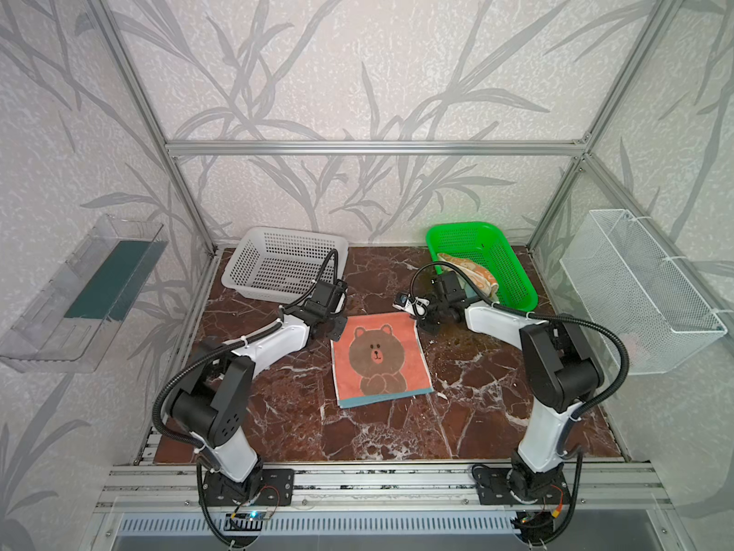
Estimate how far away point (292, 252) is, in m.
1.187
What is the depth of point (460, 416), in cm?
86.0
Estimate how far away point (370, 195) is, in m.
1.126
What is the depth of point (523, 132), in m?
0.958
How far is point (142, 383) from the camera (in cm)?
89.7
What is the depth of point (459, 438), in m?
0.825
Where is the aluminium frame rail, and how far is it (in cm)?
(173, 148), 95.9 cm
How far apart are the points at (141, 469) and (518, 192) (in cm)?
132.2
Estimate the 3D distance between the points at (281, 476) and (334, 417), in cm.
17.5
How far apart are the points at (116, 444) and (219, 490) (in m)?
0.289
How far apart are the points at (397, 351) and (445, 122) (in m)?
0.659
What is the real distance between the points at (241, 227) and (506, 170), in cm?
91.2
